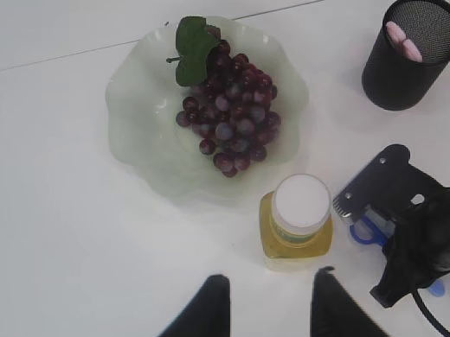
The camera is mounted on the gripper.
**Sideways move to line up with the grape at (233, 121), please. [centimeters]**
Left by 3.5 centimeters.

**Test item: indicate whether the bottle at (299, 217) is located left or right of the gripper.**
Right.

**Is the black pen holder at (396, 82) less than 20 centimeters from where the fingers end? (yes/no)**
No.

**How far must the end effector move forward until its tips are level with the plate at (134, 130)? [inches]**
~14.5 inches.

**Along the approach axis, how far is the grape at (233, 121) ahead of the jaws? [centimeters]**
~33.4 centimeters.

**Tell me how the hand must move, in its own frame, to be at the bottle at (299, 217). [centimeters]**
Right by 2.1 centimeters, down by 4.2 centimeters and forward by 15.3 centimeters.

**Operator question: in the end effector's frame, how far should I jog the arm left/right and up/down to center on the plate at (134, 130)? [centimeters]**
Left by 14.9 centimeters and down by 3.3 centimeters.

